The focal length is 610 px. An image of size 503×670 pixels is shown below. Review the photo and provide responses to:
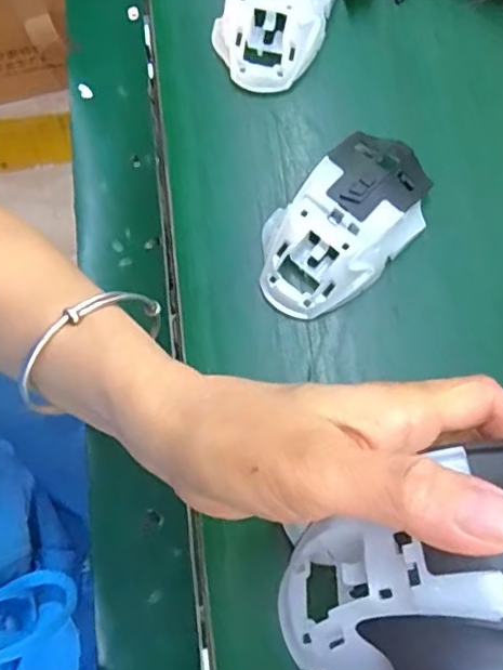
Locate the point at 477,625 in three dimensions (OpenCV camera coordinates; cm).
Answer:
(6.1, 7.7, 16.9)

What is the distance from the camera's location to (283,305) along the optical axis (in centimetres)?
33.5

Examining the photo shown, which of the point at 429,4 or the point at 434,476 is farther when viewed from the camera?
the point at 429,4

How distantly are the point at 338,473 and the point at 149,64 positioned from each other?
306 mm

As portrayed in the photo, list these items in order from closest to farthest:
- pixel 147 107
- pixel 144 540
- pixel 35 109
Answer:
pixel 144 540, pixel 147 107, pixel 35 109

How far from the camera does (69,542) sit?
0.385 m

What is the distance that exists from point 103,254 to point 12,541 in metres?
0.152

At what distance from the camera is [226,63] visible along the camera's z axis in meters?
0.364

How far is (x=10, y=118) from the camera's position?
1155 millimetres

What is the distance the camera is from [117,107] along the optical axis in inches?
14.33

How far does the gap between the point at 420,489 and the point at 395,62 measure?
11.95 inches

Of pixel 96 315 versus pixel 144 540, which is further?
pixel 144 540

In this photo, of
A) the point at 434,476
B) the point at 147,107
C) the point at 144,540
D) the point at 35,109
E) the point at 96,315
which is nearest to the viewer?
the point at 434,476

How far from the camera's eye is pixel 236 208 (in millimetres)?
355

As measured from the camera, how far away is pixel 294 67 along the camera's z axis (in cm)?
35.7

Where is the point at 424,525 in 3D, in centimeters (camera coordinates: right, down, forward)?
(4.4, 4.8, 15.8)

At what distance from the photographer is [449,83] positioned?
0.371m

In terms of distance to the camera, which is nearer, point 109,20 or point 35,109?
point 109,20

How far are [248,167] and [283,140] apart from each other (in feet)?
0.092

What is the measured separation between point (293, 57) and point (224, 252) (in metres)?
0.125

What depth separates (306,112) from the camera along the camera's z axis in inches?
14.24

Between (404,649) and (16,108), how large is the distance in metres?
1.228

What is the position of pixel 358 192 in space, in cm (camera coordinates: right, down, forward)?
(5.7, -7.6, 31.4)
